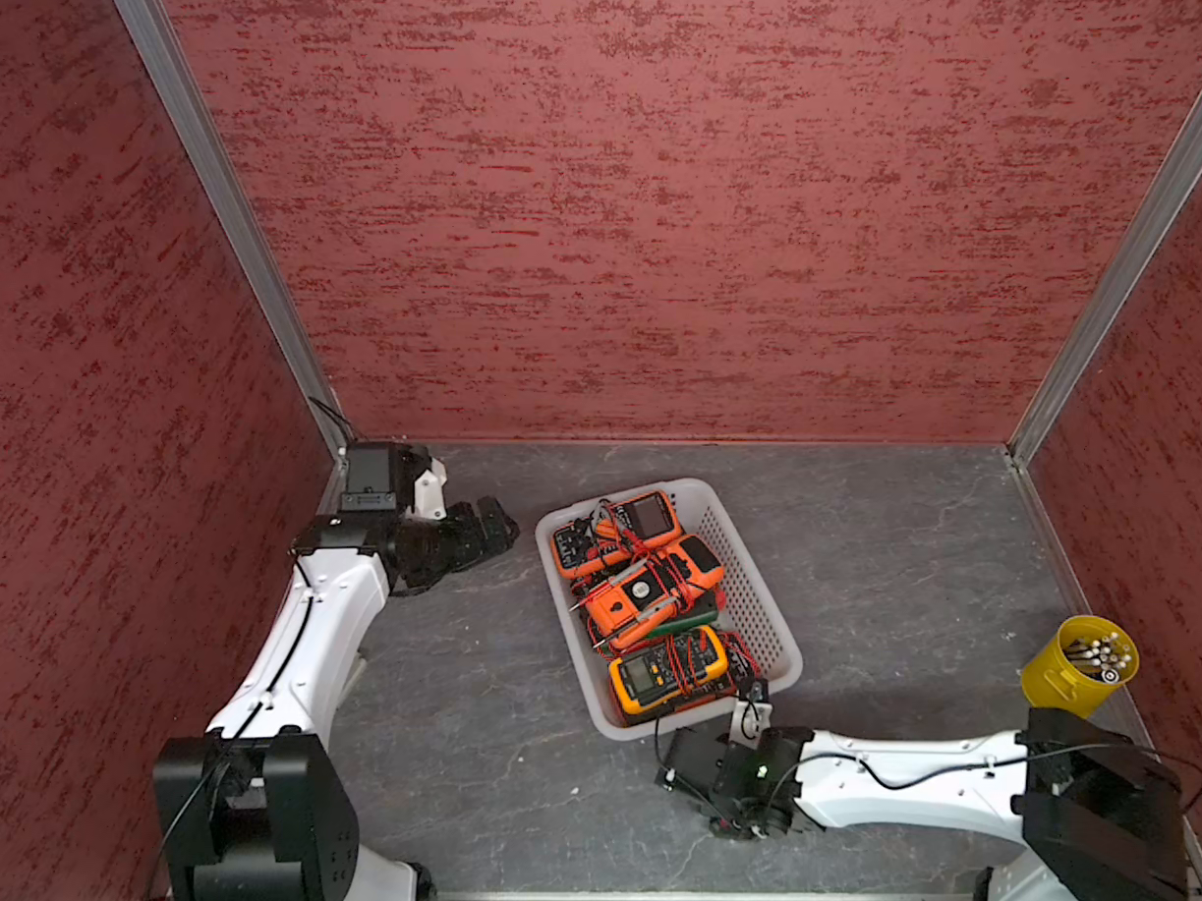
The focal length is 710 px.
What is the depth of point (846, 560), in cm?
108.8
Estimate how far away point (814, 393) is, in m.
1.187
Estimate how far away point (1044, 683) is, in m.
0.891
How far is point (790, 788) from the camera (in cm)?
57.4
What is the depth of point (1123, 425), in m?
1.023
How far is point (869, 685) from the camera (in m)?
0.960
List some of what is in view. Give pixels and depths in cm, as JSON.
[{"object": "large red black multimeter", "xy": [717, 662], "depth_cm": 87.4}]
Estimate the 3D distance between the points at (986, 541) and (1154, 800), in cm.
69.5
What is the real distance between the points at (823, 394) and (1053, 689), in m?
0.559
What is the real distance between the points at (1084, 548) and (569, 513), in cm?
79.9
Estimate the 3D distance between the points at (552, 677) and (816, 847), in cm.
38.8
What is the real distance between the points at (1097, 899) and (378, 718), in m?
0.793
